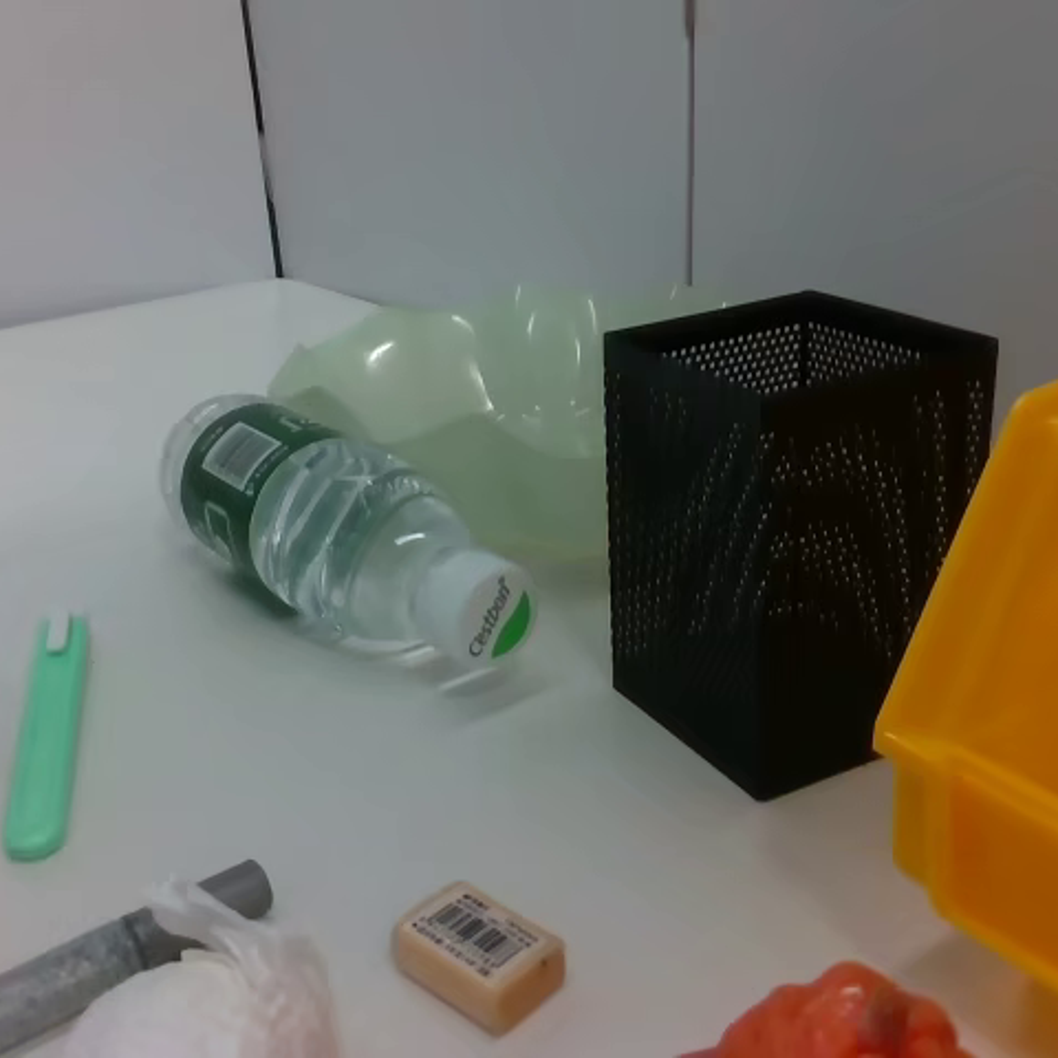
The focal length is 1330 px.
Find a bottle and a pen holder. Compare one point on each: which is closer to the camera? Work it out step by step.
Bottle: at (316, 512), depth ≈ 42.0 cm
Pen holder: at (801, 439), depth ≈ 30.9 cm
Compare the depths: 30.9 < 42.0
Answer: pen holder
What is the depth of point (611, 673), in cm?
40.9
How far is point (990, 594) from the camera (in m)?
0.257
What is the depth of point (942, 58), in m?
0.501
